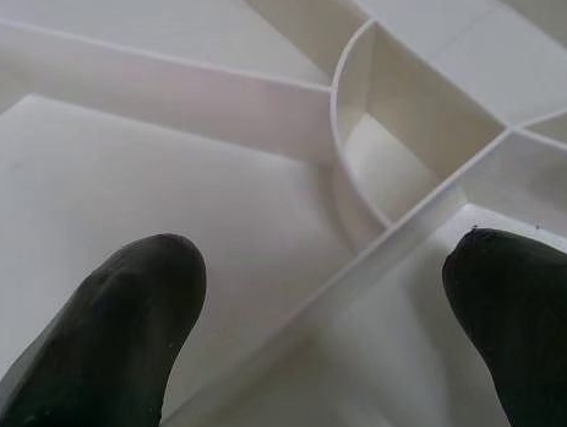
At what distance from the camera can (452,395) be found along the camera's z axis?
0.102 m

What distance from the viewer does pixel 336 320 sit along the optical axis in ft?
0.362

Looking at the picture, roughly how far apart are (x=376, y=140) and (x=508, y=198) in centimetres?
4.2

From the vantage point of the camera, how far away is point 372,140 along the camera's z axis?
0.143 metres

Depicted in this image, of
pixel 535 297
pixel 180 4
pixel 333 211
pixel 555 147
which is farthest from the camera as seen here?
pixel 180 4

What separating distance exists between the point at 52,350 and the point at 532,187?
9.9cm

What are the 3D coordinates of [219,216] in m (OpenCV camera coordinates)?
(-0.018, 0.001, 0.136)

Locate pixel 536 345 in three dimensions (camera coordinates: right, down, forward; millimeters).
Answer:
(37, 19, 71)

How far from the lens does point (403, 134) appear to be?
13.9 centimetres

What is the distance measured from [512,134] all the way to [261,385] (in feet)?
0.239

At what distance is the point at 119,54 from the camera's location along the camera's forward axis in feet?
0.431

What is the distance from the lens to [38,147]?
0.155m

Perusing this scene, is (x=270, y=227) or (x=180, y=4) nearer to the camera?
(x=270, y=227)

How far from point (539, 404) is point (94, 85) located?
5.46 inches

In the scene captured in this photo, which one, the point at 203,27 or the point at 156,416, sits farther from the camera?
the point at 203,27

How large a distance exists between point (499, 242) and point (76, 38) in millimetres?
116

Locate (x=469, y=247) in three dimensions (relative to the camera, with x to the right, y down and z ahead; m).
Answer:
(0.035, 0.006, 0.092)

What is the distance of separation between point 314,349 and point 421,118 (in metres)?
0.066

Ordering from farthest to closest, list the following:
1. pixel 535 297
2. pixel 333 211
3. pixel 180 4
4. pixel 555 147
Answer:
pixel 180 4 → pixel 333 211 → pixel 555 147 → pixel 535 297

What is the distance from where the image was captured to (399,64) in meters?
0.124

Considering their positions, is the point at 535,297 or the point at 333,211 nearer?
the point at 535,297

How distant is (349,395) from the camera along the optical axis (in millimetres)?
103

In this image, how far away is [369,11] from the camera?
0.131m
